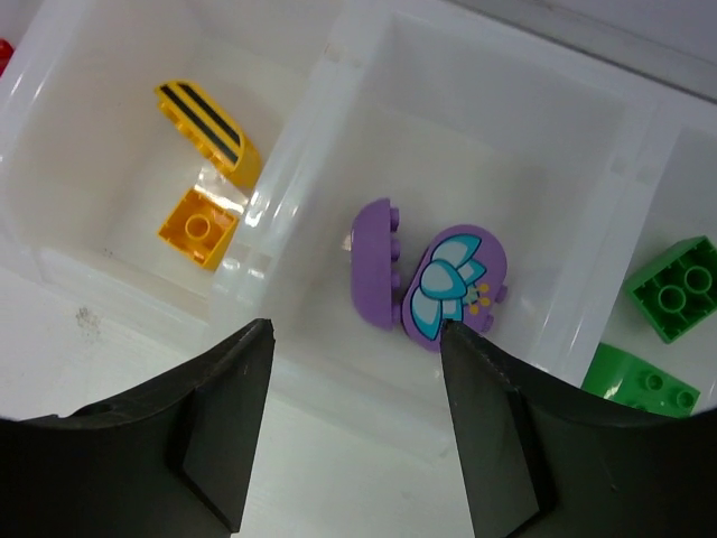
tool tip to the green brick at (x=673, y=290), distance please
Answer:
about 0.168 m
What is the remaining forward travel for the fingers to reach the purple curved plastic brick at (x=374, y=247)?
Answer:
about 0.062 m
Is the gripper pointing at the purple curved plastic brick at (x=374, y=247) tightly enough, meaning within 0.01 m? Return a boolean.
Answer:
false
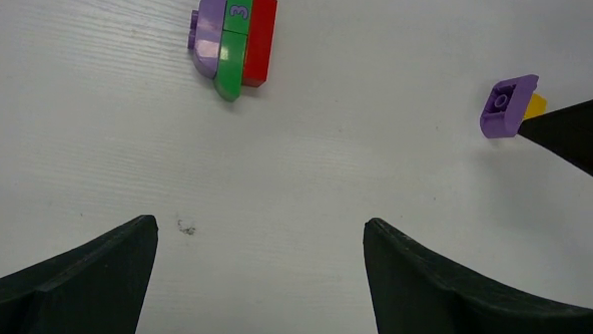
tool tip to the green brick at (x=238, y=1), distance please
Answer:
about 0.206 m
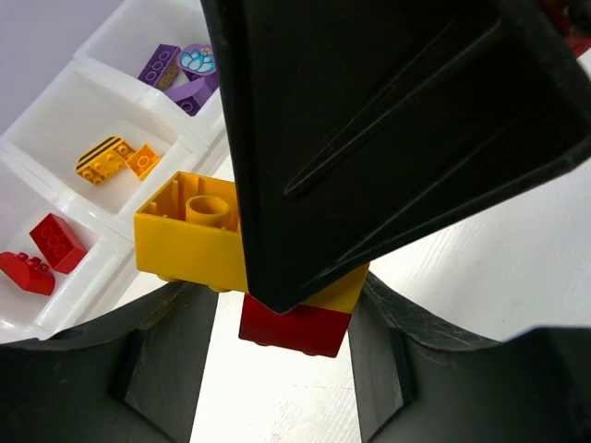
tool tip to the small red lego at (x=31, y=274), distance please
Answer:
about 0.329 m
